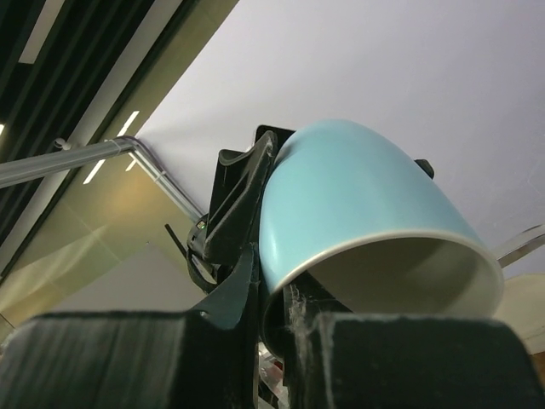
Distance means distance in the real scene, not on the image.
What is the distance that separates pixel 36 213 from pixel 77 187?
50.9cm

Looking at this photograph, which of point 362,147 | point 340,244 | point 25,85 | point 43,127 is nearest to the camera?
point 340,244

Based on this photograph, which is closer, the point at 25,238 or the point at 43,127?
the point at 43,127

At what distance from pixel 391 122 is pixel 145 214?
258.4cm

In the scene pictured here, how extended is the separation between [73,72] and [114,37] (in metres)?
0.352

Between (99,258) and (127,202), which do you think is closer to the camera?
(127,202)

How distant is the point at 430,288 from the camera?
13.3 cm

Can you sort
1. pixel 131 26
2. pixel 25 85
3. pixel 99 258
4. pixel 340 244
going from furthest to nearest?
pixel 99 258 → pixel 131 26 → pixel 25 85 → pixel 340 244

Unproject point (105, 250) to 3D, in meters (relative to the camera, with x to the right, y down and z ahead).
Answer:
(-1.627, 0.398, 3.164)

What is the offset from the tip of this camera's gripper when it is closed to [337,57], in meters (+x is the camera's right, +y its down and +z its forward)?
(0.126, -0.324, 0.522)

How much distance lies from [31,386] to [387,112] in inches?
28.68

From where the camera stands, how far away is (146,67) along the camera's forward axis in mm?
2409

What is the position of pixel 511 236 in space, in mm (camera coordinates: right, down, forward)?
(495, 59, 692)

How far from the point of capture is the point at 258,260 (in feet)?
0.406

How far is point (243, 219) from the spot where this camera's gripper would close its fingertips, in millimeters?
30

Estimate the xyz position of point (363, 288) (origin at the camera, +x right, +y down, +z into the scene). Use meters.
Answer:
(0.040, 0.036, 0.150)

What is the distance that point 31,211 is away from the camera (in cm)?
309.7

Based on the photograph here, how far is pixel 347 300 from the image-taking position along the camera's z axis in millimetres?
149

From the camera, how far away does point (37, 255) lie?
3484mm

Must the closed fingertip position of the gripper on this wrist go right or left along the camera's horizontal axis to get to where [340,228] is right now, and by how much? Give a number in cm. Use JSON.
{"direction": "right", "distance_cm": 1.9}

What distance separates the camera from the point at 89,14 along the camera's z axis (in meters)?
1.871

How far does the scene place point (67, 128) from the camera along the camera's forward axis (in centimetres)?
254.3

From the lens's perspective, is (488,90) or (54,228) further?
(54,228)

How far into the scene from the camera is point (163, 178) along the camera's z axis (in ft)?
2.869

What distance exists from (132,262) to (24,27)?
1653 mm

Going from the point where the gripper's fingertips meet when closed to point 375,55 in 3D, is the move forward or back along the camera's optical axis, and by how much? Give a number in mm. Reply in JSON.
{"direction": "forward", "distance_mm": 501}

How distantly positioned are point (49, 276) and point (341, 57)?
3.984 metres
